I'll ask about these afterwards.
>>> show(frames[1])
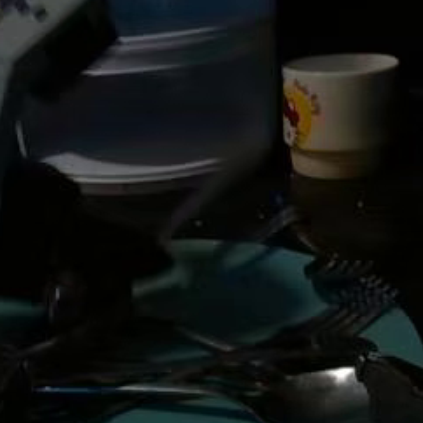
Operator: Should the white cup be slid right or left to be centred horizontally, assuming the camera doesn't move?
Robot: left
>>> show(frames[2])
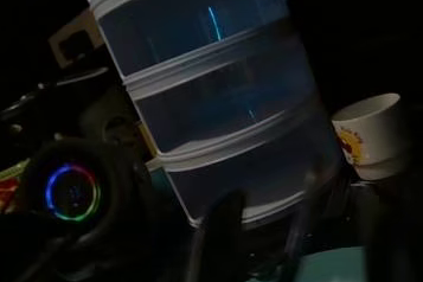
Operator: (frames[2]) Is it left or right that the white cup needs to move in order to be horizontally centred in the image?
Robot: left
